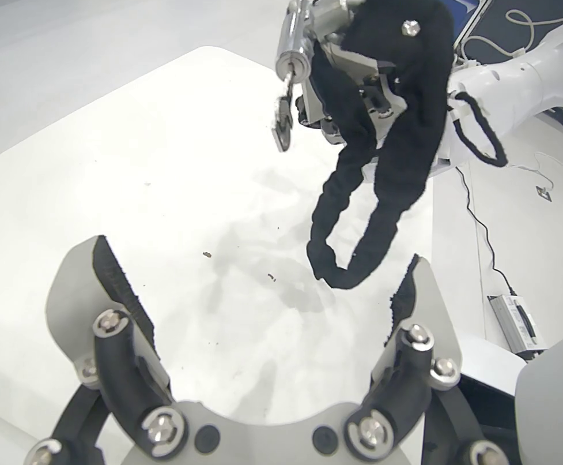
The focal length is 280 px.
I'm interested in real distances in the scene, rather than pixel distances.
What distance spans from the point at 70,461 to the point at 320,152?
515 mm

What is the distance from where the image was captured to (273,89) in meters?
0.61

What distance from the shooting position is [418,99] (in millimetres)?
146

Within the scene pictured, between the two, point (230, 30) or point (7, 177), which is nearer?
point (7, 177)

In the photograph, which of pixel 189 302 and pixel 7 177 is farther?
pixel 7 177

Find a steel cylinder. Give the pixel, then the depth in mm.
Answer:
(294, 51), 132 mm

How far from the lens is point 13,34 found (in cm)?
149.8

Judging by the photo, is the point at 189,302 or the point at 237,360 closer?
the point at 237,360

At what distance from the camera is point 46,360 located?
218 millimetres

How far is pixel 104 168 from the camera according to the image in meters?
0.36

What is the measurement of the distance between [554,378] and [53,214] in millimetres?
616

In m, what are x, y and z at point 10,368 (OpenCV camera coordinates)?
(-0.232, 0.115, 0.206)

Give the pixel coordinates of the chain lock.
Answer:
(412, 126)

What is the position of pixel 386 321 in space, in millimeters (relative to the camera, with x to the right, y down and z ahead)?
(128, 108, 335)

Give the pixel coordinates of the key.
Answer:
[283, 121]

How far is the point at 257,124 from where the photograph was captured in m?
0.52

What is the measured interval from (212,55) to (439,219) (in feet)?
4.72

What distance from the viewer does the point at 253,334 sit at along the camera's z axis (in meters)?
0.28

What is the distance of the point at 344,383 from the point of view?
0.28 meters

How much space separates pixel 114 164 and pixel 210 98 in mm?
247

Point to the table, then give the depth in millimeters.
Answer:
(90, 167), 357 millimeters
